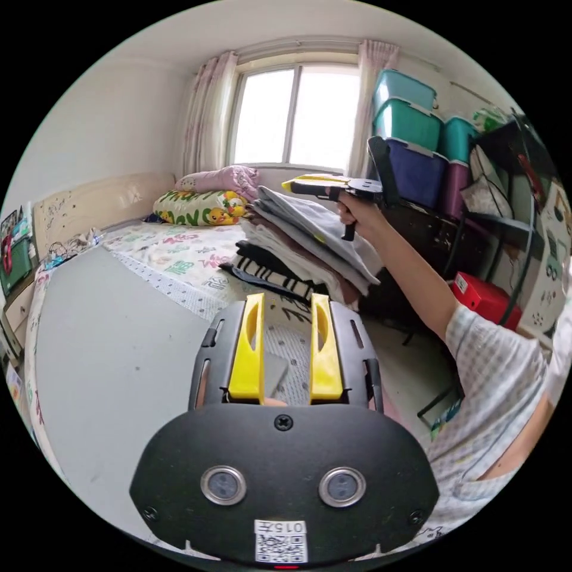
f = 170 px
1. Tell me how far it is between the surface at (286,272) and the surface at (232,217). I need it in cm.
Approximately 123.0 centimetres
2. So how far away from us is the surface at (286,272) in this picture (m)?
Approximately 0.515 metres
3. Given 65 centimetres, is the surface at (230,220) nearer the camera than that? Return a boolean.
False
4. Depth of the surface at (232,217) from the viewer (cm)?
Approximately 143.3 centimetres
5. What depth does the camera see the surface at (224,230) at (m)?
Approximately 1.171 metres
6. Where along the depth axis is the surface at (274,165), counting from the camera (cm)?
Approximately 161.8 centimetres
